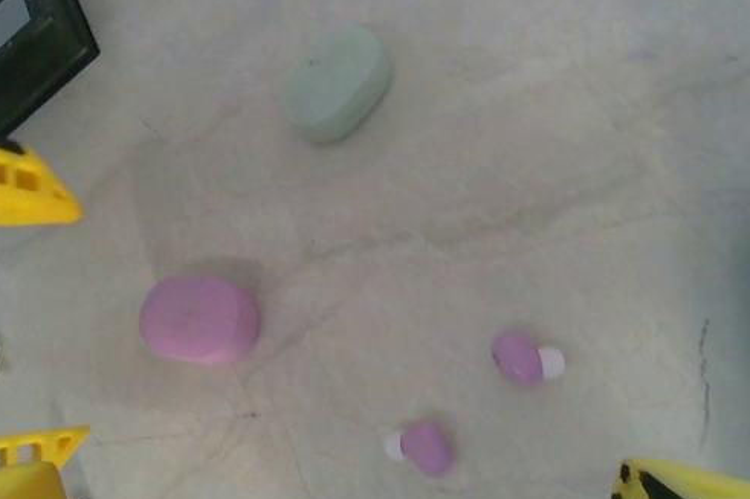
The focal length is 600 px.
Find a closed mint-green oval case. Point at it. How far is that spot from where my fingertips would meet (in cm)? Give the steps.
Where the fingertips would meet: pixel (336, 492), depth ≈ 9.3 cm
Closed mint-green oval case: pixel (336, 84), depth ≈ 29.0 cm
Forward = object depth − fingertip depth = 29.0 − 9.3 = 19.7 cm
Right of the fingertips ≈ 0.3 cm
Down from the fingertips ≈ -12.3 cm
Total distance = √(forward² + right² + down²) = √(19.7² + 0.3² + (-12.3)²) = 23.2 cm
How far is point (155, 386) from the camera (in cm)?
31.4
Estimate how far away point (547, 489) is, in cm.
22.3
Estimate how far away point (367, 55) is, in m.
0.29
